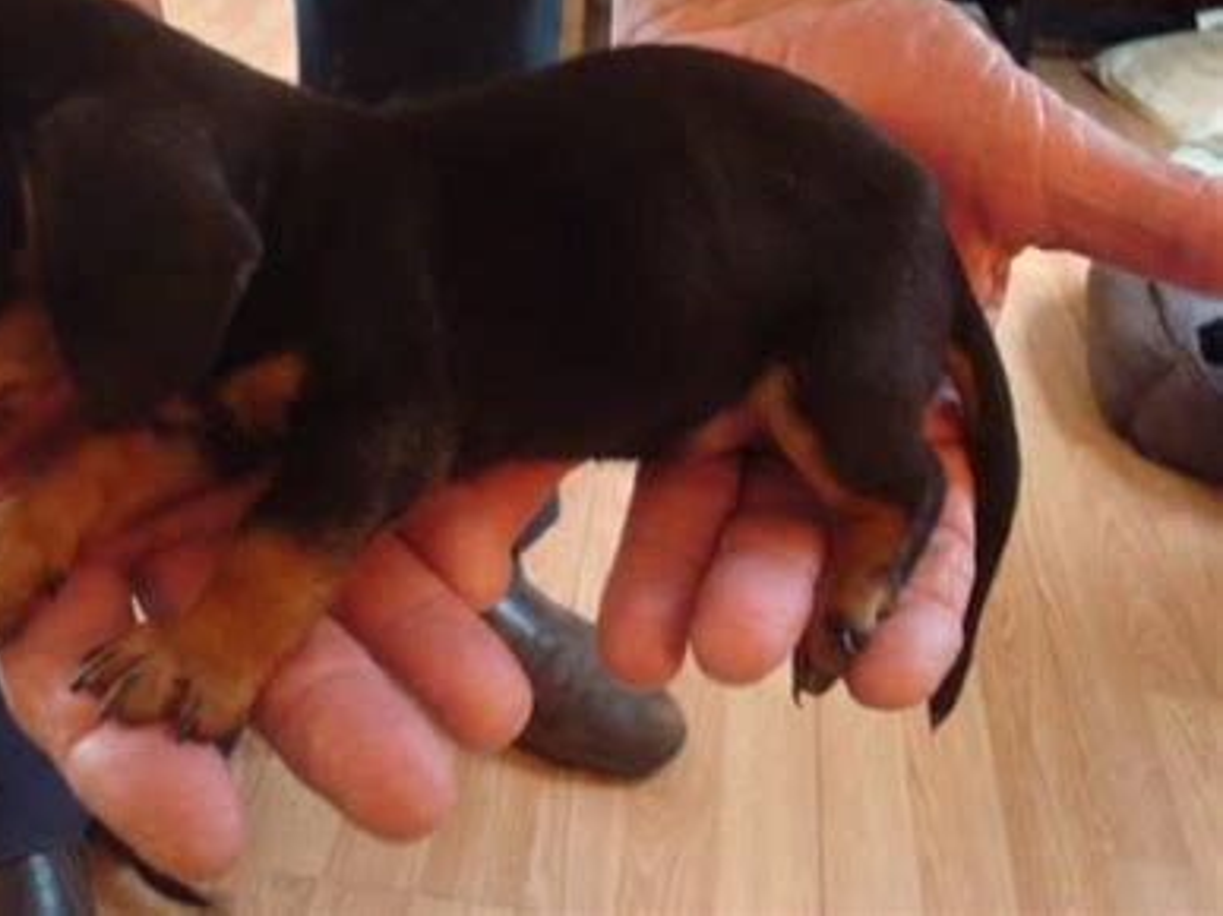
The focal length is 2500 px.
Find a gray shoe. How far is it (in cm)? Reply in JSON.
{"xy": [583, 693], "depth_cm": 120.1}
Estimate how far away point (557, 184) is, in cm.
82.6
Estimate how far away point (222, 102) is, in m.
0.785
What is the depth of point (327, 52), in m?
1.201
